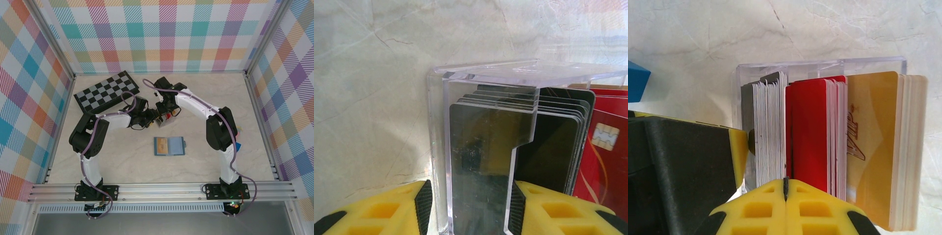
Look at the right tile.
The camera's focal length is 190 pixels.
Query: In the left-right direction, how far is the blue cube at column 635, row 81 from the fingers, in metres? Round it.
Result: left: 0.13 metres
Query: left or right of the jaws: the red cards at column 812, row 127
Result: right
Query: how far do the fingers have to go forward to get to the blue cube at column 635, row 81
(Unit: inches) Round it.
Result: 4 inches
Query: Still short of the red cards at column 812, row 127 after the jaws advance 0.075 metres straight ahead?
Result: nope
